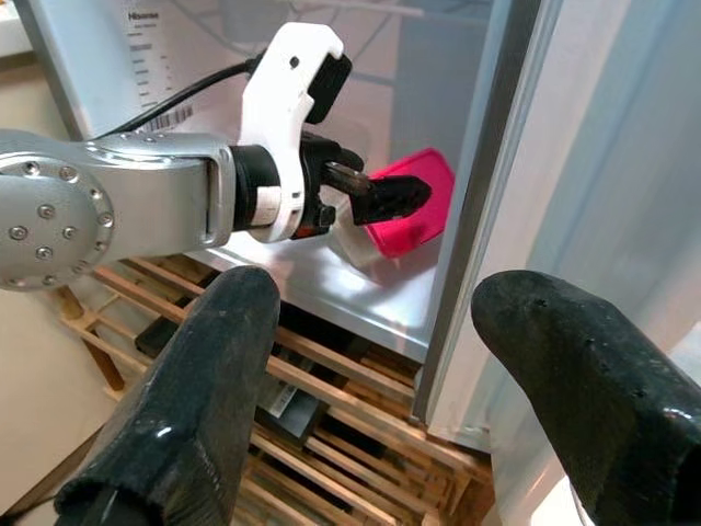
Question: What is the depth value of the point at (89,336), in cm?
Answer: approximately 60.9 cm

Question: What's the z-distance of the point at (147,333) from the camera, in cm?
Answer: approximately 53.2 cm

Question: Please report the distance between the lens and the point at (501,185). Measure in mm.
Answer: approximately 161 mm

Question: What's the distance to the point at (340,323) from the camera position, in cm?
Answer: approximately 34.4 cm

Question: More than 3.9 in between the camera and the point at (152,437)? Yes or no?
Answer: no

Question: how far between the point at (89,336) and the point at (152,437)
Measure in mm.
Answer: approximately 656 mm

